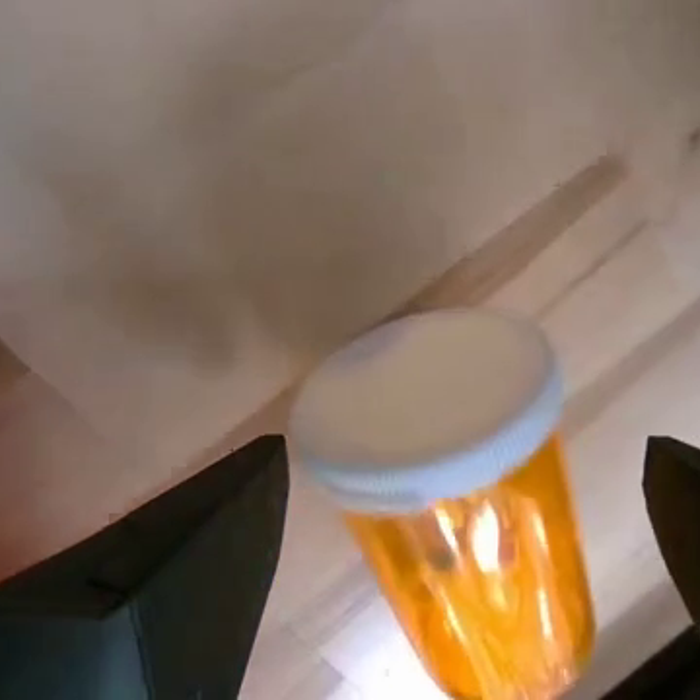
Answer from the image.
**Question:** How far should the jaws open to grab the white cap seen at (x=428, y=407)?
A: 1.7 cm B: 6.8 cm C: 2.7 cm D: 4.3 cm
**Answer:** D: 4.3 cm

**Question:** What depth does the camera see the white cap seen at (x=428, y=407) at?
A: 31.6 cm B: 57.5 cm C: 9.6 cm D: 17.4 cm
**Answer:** C: 9.6 cm

